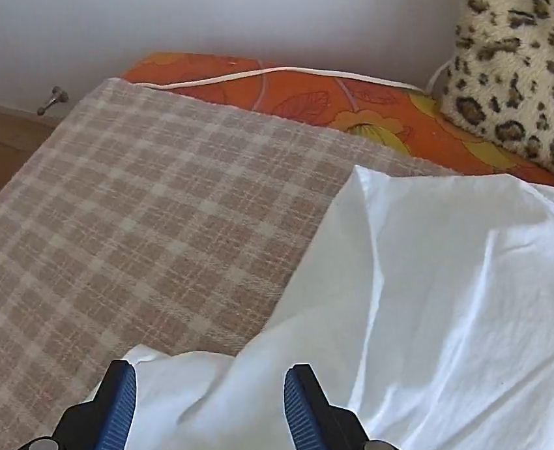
<question>Can you measure the surface at (189, 409) to the surface at (470, 6)? Roughly is fine. Reply in plain English.</question>
<answer>The straight-line distance between the surface at (189, 409) and the surface at (470, 6) is 0.34 m.</answer>
<question>how far away is the surface at (487, 267) from the camera in this shot
Roughly is fine. Reply in plain English.</question>
<answer>Seen from the camera, the surface at (487, 267) lies at a depth of 0.20 m.</answer>
<question>Is the separation between the surface at (470, 6) and the camera under 0.4 m?</question>
<answer>Yep.</answer>
<question>Estimate the distance between the camera and the surface at (313, 105). Roughly is fine. Reply in plain English.</question>
<answer>The surface at (313, 105) has a depth from the camera of 0.35 m.</answer>
